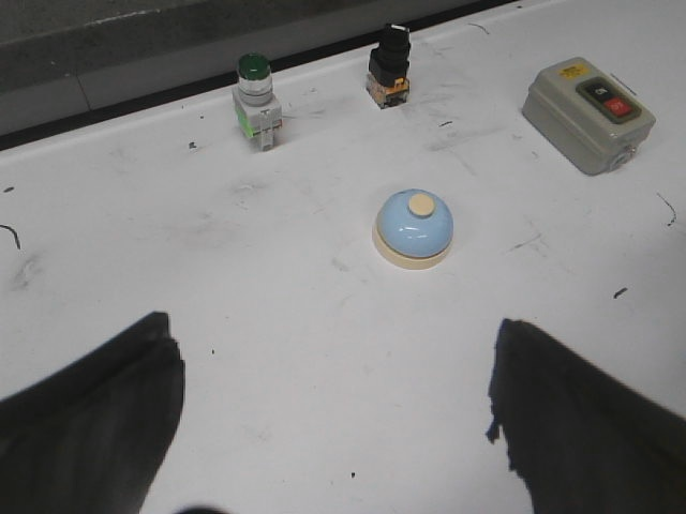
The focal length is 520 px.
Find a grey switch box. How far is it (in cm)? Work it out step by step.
Location: (584, 112)
Endpoints: (539, 73), (632, 156)
Apparent size = sqrt((632 - 539)^2 + (156 - 73)^2) = 125 px
Real size ≈ 10.9 cm
Distance = focal length * real size / apparent size = 520 * 10.9 / 125 = 45.3 cm
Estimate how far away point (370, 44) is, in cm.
56.0
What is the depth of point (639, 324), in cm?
39.2
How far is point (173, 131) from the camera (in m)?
0.468
